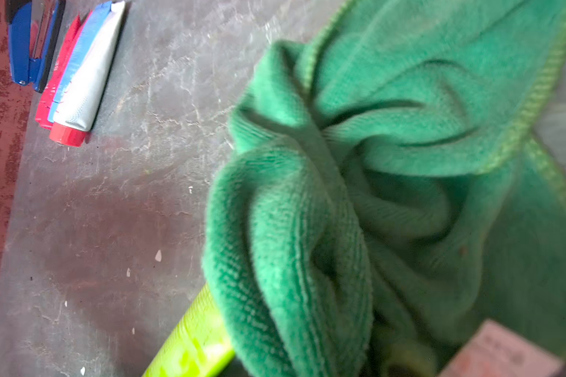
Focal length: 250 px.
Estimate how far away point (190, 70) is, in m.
0.204
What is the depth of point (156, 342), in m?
0.187
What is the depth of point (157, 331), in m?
0.189
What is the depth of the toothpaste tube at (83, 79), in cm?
28.0
